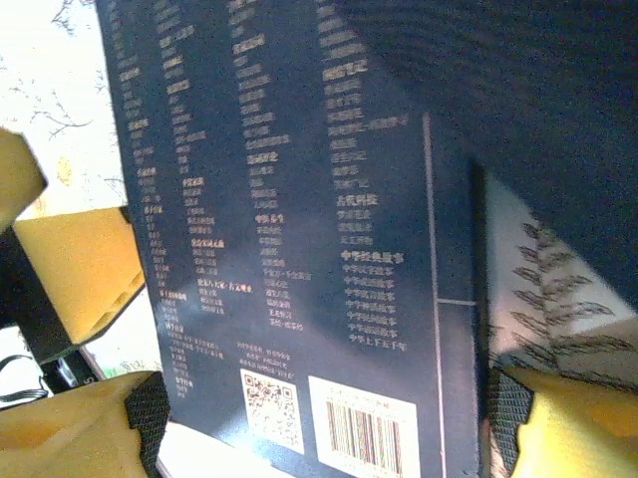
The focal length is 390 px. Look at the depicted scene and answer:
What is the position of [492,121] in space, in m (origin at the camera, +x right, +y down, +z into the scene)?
(0.033, -0.023, 0.075)

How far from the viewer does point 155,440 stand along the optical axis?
8.9cm

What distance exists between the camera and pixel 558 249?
78mm

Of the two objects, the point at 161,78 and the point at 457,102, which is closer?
the point at 457,102

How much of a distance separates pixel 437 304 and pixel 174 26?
0.348ft

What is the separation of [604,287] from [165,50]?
0.422 ft

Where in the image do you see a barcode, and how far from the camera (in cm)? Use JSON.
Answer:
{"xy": [364, 433], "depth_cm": 10.7}

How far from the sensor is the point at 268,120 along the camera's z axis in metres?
0.100

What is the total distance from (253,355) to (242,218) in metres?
0.045

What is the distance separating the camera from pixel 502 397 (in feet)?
0.286

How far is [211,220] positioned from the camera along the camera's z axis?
0.396ft

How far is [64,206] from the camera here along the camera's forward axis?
228 mm

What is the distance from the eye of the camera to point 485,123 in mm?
75

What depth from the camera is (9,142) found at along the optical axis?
76 millimetres

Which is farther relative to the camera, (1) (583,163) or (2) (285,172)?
(2) (285,172)

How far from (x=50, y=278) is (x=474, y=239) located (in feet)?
0.527

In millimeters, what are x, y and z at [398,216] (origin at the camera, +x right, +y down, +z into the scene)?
(17, -5, 85)

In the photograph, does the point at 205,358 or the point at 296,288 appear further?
the point at 205,358
